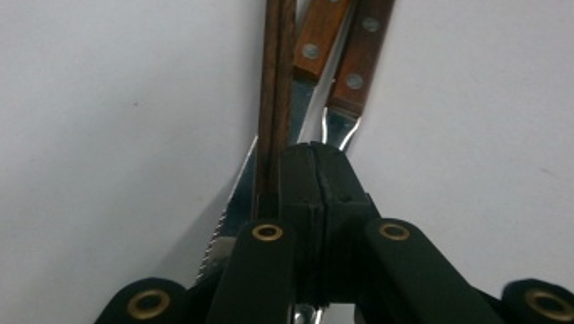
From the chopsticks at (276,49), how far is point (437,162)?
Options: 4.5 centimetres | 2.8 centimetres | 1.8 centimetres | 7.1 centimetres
7.1 centimetres
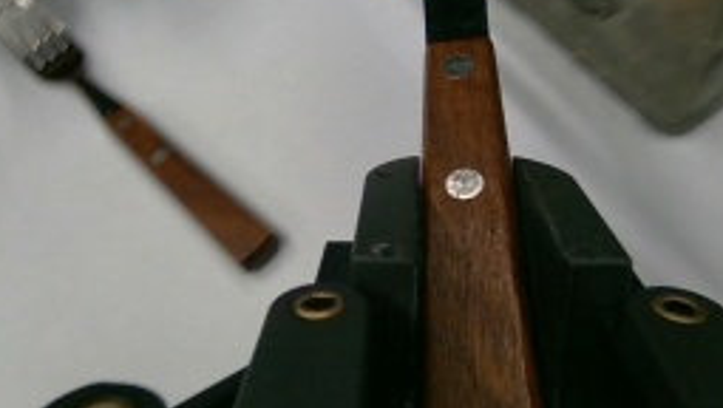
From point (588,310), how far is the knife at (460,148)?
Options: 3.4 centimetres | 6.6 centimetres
3.4 centimetres
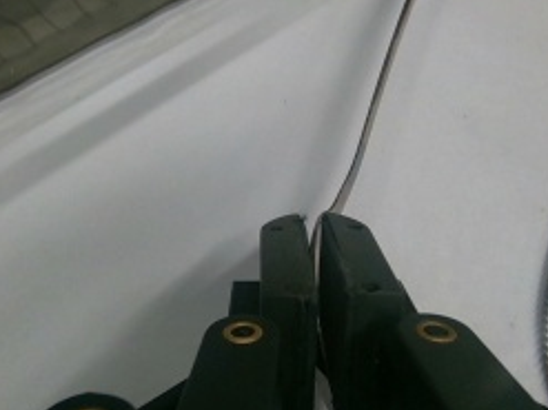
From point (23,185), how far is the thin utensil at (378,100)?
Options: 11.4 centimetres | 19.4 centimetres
11.4 centimetres
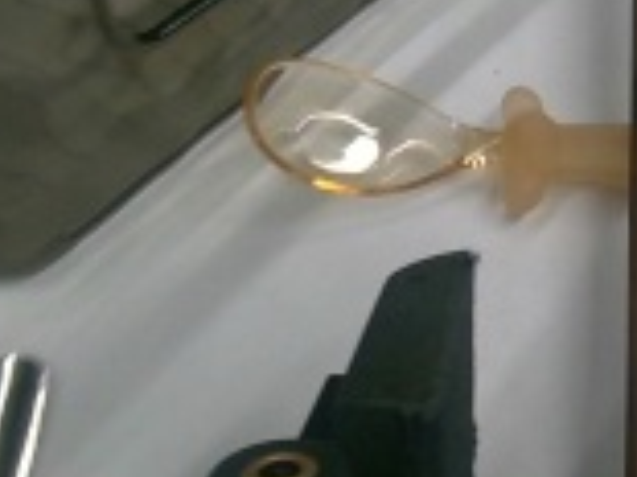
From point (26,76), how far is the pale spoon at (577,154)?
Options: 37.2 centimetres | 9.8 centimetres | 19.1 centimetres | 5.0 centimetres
9.8 centimetres
